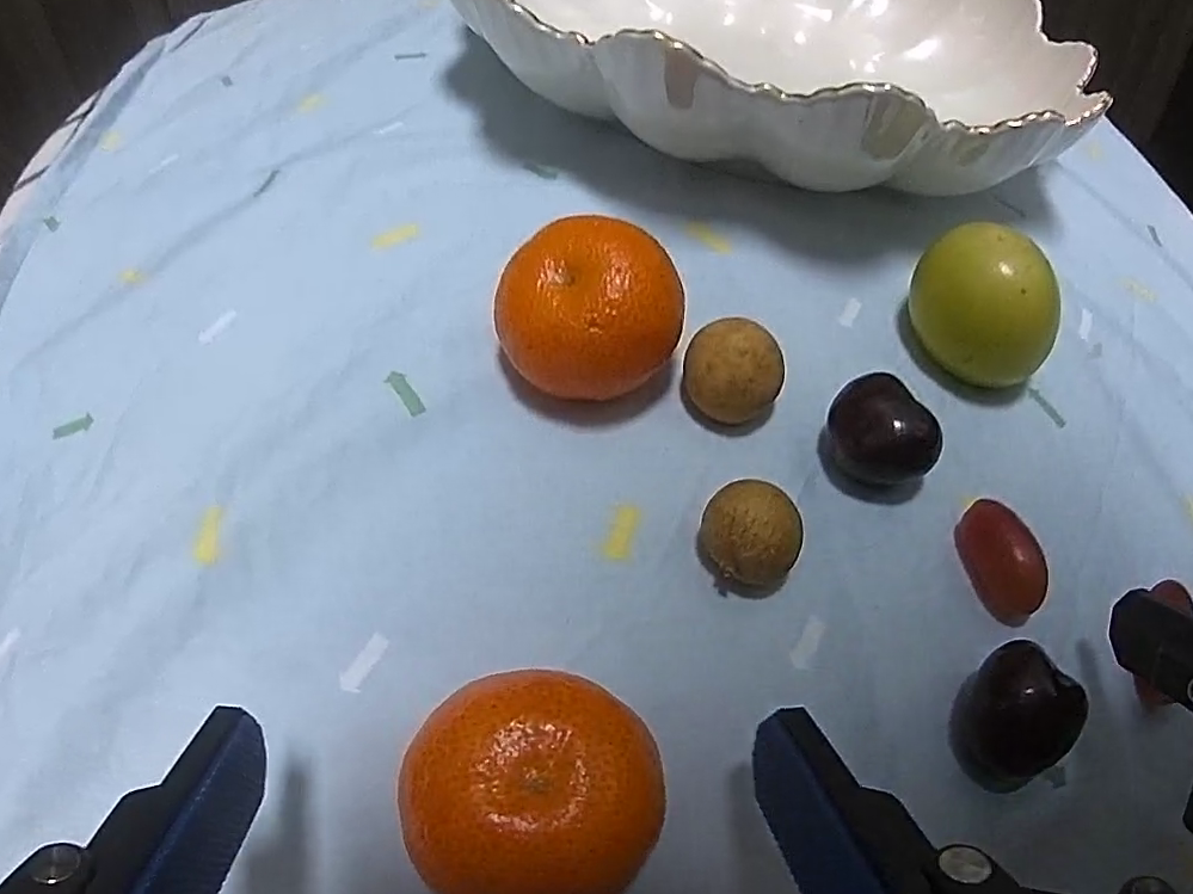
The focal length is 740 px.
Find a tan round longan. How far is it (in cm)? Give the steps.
Location: (733, 370)
Edge pixels: (682, 357), (781, 390)
Size in pixels = √((781 − 682)² + (390 − 357)²) = 104 px
Physical size ≈ 2.6 cm
Distance from the camera = focal length × physical size ÷ size in pixels = 740 × 2.6 ÷ 104 = 18.5 cm
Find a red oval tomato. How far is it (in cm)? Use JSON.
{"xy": [1002, 555], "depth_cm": 14.6}
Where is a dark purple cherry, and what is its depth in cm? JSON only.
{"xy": [883, 430], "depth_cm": 15.8}
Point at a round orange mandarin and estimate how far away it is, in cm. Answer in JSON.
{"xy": [533, 797], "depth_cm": 10.8}
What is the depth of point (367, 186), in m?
0.234
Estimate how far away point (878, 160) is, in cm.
17.7
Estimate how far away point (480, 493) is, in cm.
17.3
